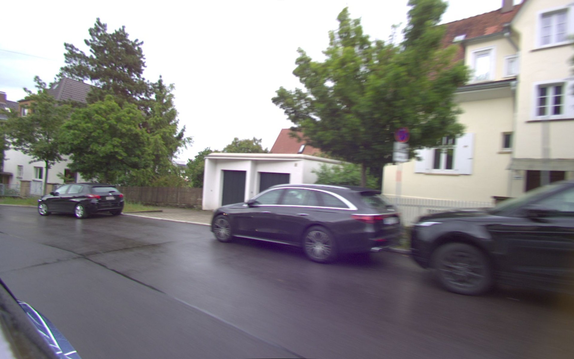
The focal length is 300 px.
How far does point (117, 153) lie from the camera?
15167 millimetres

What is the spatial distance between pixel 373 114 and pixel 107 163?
14.0 m

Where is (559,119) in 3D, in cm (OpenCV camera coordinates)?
(896, -185, 964)

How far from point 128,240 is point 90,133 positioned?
5563mm

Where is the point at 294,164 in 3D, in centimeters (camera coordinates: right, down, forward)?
(58, -65, 1399)

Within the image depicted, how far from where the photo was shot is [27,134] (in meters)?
17.8

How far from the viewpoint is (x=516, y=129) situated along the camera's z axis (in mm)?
10905

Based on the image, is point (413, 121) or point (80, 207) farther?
point (80, 207)

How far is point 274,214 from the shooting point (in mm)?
6228

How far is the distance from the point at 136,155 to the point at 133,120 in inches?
90.0

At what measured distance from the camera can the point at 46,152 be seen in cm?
1794

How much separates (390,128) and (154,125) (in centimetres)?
1990

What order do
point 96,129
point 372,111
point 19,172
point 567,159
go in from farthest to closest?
point 19,172 → point 96,129 → point 567,159 → point 372,111

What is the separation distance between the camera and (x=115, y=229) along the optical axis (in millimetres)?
9921

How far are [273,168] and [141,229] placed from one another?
6884mm

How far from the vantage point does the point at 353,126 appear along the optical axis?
7.76 metres

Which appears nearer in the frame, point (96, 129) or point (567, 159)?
point (567, 159)

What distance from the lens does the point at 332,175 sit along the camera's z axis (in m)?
14.7

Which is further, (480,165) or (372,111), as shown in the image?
(480,165)

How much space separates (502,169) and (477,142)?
1.34 m

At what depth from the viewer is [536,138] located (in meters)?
10.0

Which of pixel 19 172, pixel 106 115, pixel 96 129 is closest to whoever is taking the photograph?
pixel 96 129

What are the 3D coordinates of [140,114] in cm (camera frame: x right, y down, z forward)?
(-778, -338, 1633)
